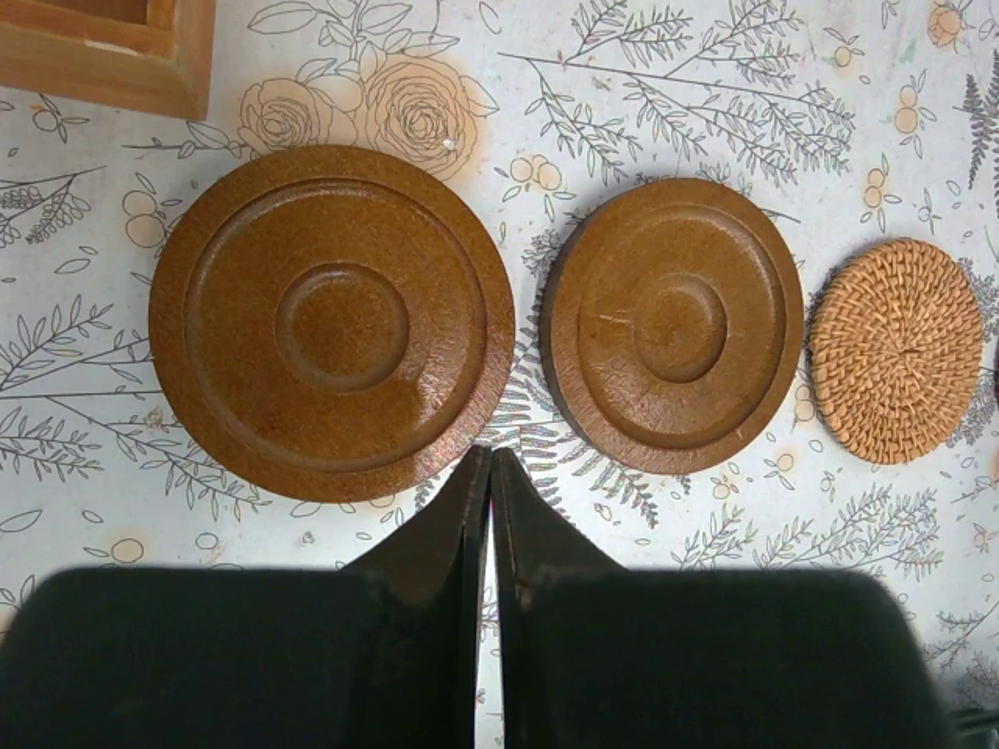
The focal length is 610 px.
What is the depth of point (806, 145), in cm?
24.4
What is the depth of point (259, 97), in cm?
18.1
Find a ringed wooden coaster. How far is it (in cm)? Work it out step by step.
Pixel: (331, 303)
Edges: (150, 324), (512, 324)
Size in pixels = 512 - 150 = 362 px
Actual size ~ 10.7 cm
Depth = focal length * actual size / size in pixels = 610 * 10.7 / 362 = 18.0 cm
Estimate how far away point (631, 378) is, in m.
0.222
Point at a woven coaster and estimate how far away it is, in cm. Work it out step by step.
Pixel: (896, 331)
Edges: (895, 241), (895, 462)
Size in pixels = 462 - 241 = 221 px
Actual size ~ 9.7 cm
Depth = focal length * actual size / size in pixels = 610 * 9.7 / 221 = 26.8 cm
